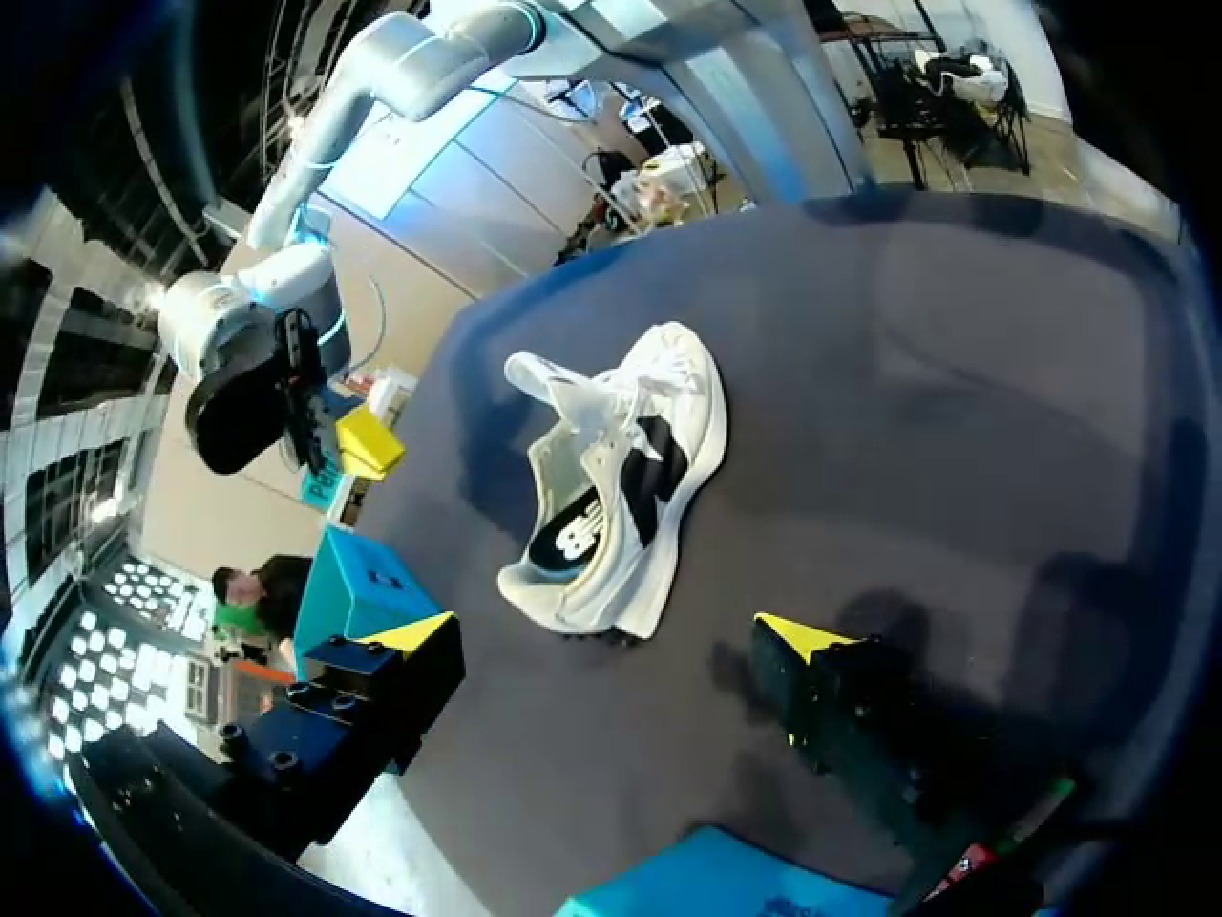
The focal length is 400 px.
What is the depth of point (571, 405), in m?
0.24
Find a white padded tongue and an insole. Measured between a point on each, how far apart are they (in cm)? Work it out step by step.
White padded tongue: at (579, 400), depth ≈ 25.1 cm
Insole: at (566, 543), depth ≈ 29.0 cm
Gap in the image plane ≈ 9.8 cm
Depth gap = 29.0 − 25.1 = 3.9 cm
Distance = √(gap in the image plane² + depth gap²) = √(9.8² + 3.9²) = 10.5 cm
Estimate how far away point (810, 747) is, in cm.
6.1
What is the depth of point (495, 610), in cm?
43.8
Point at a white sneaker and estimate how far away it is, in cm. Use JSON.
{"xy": [634, 447], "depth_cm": 28.6}
